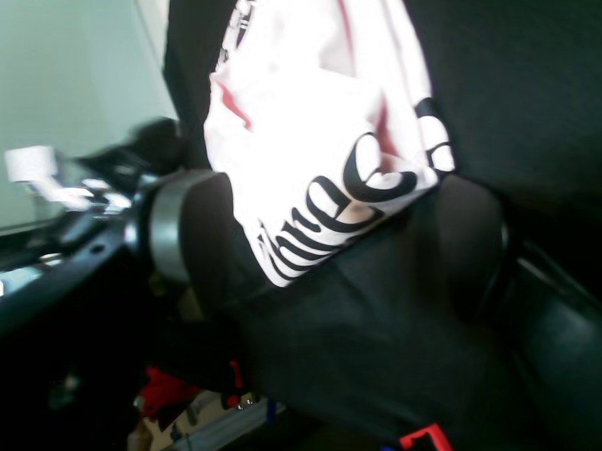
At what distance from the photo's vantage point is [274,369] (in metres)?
0.526

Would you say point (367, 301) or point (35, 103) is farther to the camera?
point (35, 103)

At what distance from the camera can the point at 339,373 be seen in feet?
1.168

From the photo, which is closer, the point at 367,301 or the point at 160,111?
the point at 367,301

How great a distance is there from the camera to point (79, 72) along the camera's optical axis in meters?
0.705

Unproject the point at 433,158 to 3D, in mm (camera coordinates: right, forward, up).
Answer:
(71, 177, 36)

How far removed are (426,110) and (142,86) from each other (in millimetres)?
713

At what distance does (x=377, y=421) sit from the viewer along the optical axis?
31.5 centimetres

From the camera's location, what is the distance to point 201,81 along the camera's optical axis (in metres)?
0.503

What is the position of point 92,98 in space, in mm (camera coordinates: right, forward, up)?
(-397, 697, 244)

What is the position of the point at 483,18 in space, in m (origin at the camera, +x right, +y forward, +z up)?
(0.088, 0.157, 0.100)

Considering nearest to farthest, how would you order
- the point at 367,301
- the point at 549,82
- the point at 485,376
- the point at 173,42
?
1. the point at 549,82
2. the point at 485,376
3. the point at 367,301
4. the point at 173,42

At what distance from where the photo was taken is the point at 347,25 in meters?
0.200

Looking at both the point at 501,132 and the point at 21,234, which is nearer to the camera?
the point at 501,132

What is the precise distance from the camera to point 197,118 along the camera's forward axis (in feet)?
1.825

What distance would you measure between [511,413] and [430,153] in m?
0.161

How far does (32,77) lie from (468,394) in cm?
84.7

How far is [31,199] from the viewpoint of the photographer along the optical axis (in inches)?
23.96

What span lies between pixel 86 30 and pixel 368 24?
77.5 cm

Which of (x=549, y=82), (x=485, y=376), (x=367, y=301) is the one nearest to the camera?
(x=549, y=82)

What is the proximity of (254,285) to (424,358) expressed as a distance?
291 mm

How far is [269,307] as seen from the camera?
0.479 metres

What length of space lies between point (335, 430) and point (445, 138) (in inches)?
14.31
